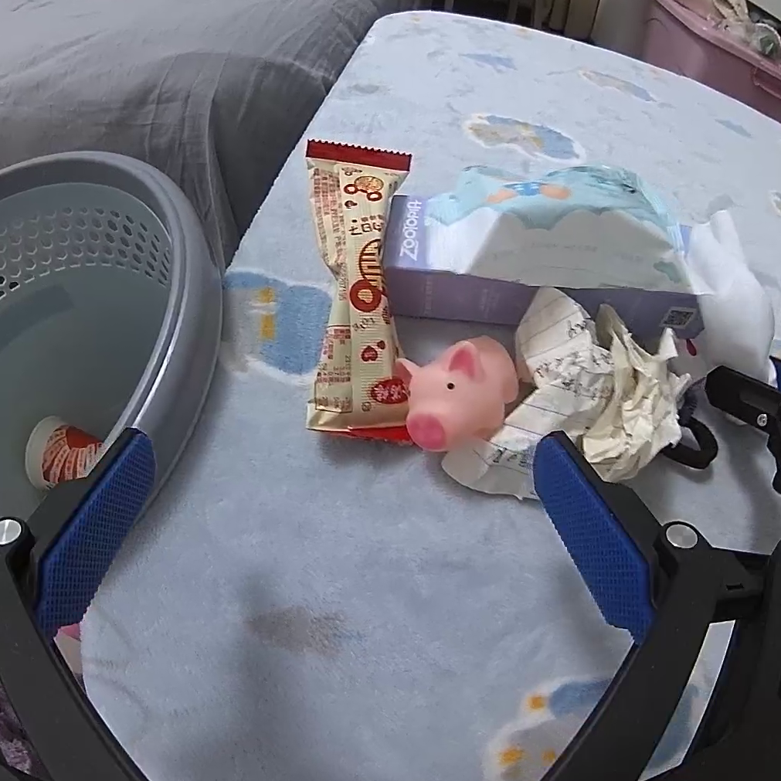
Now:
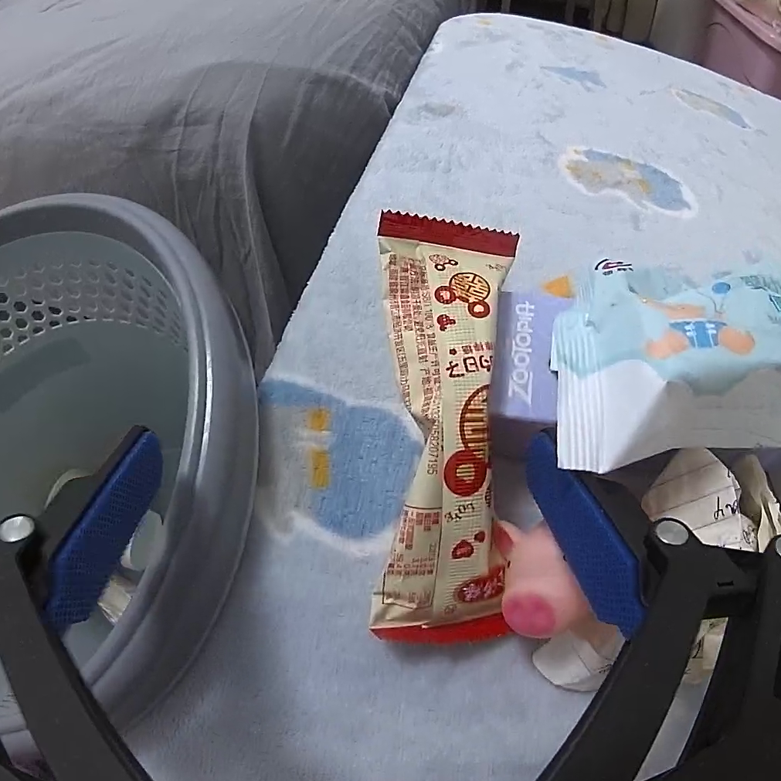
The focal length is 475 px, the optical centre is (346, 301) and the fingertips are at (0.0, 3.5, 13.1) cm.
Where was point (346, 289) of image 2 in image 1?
[288, 212]
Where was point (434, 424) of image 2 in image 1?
[342, 266]
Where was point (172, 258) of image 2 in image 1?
[160, 192]
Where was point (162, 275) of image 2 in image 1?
[149, 209]
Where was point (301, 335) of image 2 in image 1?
[254, 242]
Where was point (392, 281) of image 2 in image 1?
[315, 186]
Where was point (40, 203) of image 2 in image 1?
[39, 161]
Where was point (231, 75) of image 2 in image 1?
[196, 62]
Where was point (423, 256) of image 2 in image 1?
[338, 169]
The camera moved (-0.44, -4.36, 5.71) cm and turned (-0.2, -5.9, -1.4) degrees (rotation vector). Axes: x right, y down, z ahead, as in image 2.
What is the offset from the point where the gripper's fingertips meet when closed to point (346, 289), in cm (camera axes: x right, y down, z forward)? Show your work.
Same point in image 1: (288, 212)
Lens distortion: small
Corrected for the turn = (288, 212) rotated by (0.2, 5.9, 1.4) degrees = (339, 210)
Disparity in y = 210 - 289 = -79 px
Pixels from centre = 210 - 301 = -91 px
Depth = (focal length · move down - pixels from centre · move ahead) / disparity = (475 · (-4.36) - (-91) · 5.71) / (-79) = (-2071 - (-519.61)) / (-79) = -1551.39 / (-79) = 19.6 cm
Right of the camera = (x - centre x) · depth / focal length = (346 - 346) · 19.6 / 475 = 0.0 cm
Down from the camera = (y - centre y) · depth / focal length = (289 - 301) · 19.6 / 475 = -0.5 cm
Offset = (right, down, depth) - fingertips = (0.0, -0.5, 19.6) - (0.0, 3.5, 13.1) = (0.0, -4.0, 6.5) cm
Would closing now pinch that exact spot? no
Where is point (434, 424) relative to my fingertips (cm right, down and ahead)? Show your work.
Same point in image 1: (342, 266)
Lens distortion: small
Corrected for the turn = (342, 266) rotated by (0.2, 5.9, 1.4) degrees = (392, 265)
Disparity in y = 265 - 424 = -159 px
Pixels from centre = 265 - 301 = -36 px
Depth = (focal length · move down - pixels from centre · move ahead) / disparity = (475 · (-4.36) - (-36) · 5.71) / (-159) = (-2071 - (-205.56)) / (-159) = -1865.44 / (-159) = 11.7 cm
Right of the camera = (x - centre x) · depth / focal length = (434 - 346) · 11.7 / 475 = 2.2 cm
Down from the camera = (y - centre y) · depth / focal length = (424 - 301) · 11.7 / 475 = 3.0 cm
Offset = (right, down, depth) - fingertips = (2.2, 3.0, 11.7) - (0.0, 3.5, 13.1) = (2.2, -0.5, -1.4) cm
Would closing now pinch that exact spot? maybe
